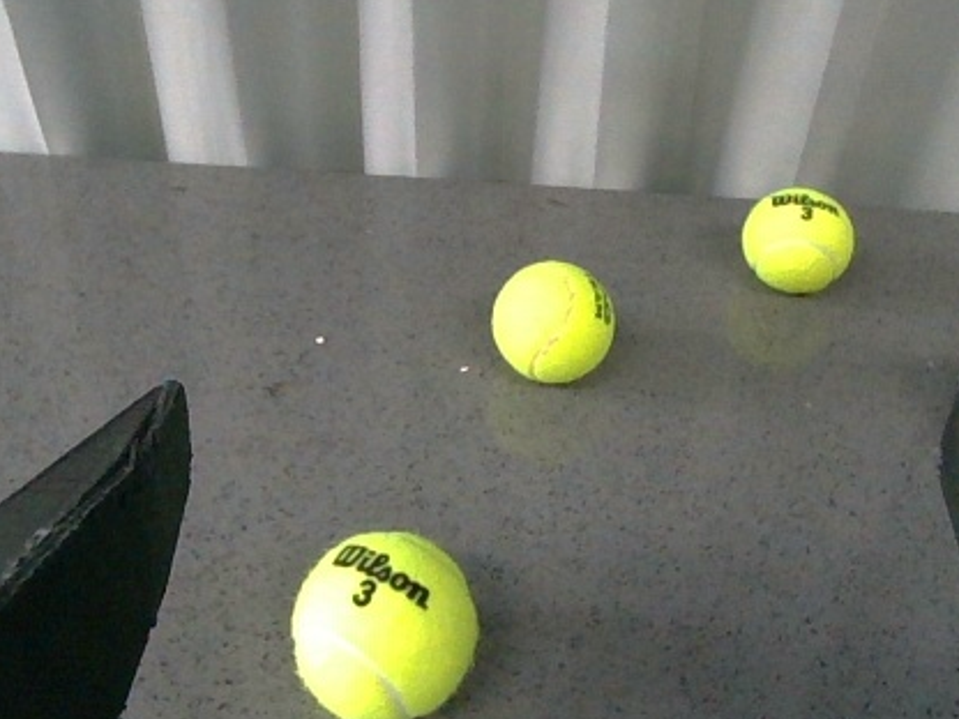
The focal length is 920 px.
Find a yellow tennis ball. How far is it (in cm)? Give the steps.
Location: (386, 625)
Endpoints: (293, 630), (478, 630)
Size in the image = 478 - 293 = 185 px
Physical size ~ 6.8 cm
Distance = focal length * physical size / size in the image = 920 * 6.8 / 185 = 33.8 cm
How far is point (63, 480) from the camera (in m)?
0.08
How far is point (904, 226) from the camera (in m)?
0.69
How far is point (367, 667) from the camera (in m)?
0.32
